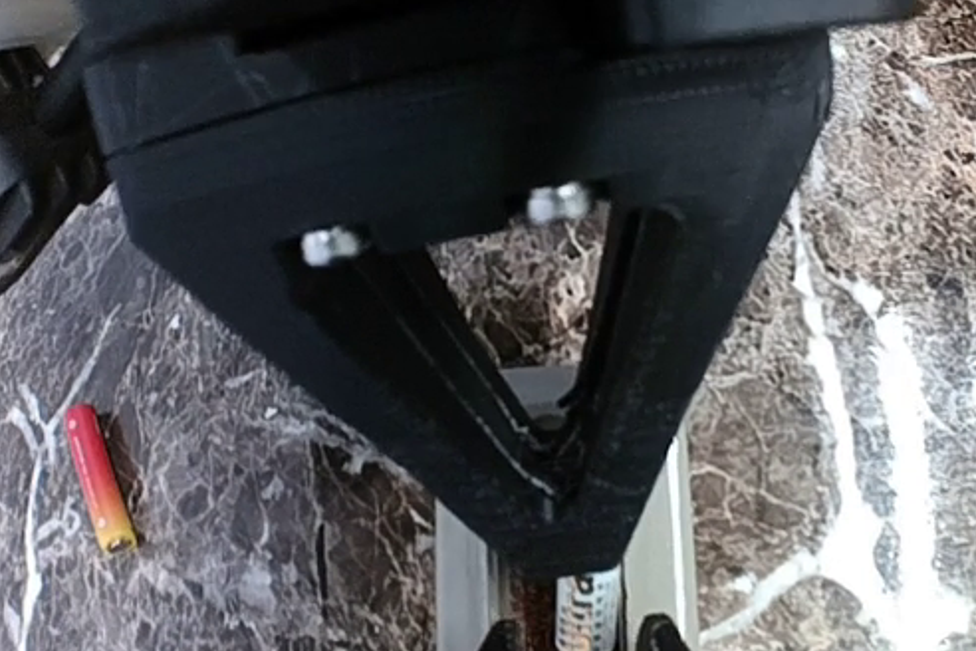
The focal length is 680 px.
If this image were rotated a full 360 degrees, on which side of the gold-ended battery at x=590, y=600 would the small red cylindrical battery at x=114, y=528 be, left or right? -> Left.
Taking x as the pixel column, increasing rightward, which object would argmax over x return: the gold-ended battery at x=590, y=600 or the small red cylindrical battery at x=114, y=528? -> The gold-ended battery.
